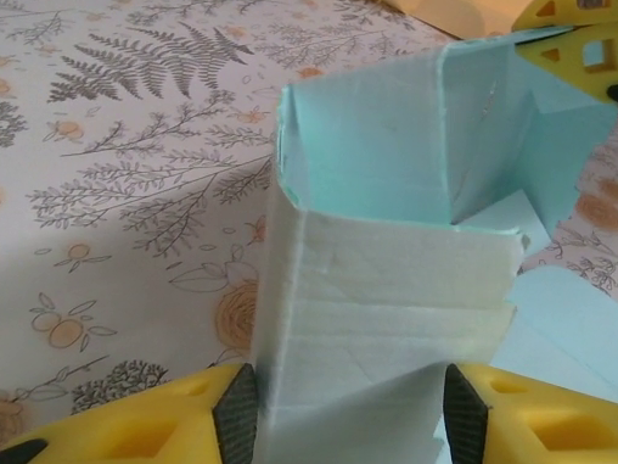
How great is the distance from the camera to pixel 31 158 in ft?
0.850

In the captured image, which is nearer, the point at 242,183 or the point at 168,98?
the point at 242,183

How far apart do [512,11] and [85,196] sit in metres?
0.543

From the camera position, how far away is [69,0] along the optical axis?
0.381m

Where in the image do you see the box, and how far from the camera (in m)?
[388, 284], 0.077 m

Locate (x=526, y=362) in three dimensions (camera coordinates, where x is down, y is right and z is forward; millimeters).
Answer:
(61, 102, 218)

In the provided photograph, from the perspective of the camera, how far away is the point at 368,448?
0.099 meters

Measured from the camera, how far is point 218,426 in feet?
0.236

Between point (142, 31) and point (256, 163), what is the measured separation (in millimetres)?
170

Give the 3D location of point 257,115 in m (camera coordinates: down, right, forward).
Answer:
(-0.080, -0.035, 0.325)

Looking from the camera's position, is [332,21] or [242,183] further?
[332,21]

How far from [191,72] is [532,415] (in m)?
0.334

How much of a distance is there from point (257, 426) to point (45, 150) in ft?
0.763

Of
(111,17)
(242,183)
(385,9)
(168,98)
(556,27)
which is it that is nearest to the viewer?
(556,27)

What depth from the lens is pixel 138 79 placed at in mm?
327

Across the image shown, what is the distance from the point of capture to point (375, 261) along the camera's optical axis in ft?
0.244

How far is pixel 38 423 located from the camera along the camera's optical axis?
0.576 feet

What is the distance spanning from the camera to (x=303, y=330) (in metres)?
0.081
